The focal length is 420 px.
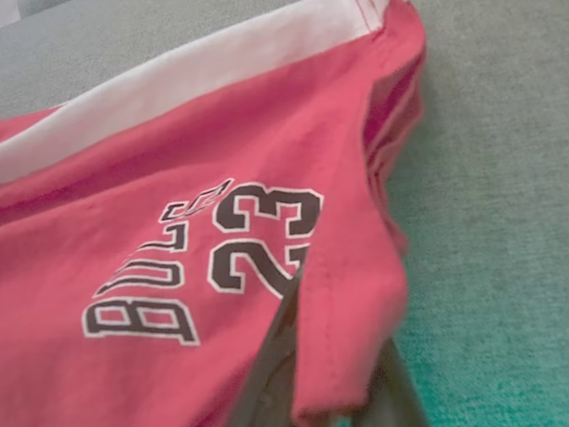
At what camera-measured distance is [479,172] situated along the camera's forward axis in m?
0.124

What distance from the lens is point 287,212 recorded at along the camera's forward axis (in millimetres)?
119

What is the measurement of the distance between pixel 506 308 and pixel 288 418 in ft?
0.230

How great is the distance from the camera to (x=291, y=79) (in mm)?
144

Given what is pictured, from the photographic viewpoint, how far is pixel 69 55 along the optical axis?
26.0cm

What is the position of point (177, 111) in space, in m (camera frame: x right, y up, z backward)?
(-0.036, 0.035, -0.150)

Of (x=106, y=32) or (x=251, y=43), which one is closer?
(x=251, y=43)

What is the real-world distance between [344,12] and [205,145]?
6.7 centimetres

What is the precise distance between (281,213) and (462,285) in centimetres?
5.4

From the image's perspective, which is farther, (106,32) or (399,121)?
(106,32)

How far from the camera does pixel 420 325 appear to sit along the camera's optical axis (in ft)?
0.351

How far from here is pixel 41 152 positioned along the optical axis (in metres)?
0.156

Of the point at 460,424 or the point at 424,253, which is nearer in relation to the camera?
the point at 460,424

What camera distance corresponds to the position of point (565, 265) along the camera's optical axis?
102mm

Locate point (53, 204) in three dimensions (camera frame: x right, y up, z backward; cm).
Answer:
(-8.3, 0.3, -15.7)

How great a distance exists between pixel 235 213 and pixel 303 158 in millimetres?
26

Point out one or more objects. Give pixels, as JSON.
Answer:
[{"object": "red cloth", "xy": [34, 258]}]

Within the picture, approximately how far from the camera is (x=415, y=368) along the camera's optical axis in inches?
4.03
